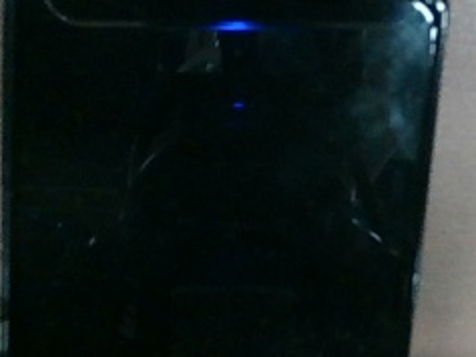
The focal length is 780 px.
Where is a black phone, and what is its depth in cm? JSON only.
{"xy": [217, 131], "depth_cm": 12.5}
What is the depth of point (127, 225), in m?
0.128
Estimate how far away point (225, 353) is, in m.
0.132
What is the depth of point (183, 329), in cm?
13.1
